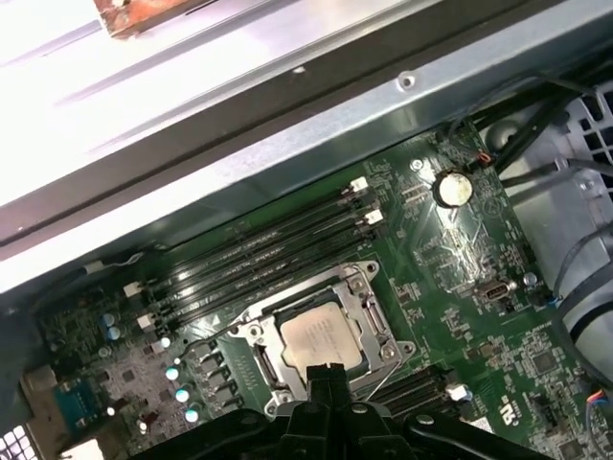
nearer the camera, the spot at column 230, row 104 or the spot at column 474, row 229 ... The spot at column 230, row 104.
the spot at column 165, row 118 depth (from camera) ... 0.263 m.
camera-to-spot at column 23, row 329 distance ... 0.194 m.
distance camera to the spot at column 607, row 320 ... 0.249 m.
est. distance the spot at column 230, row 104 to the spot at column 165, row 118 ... 0.200 m.
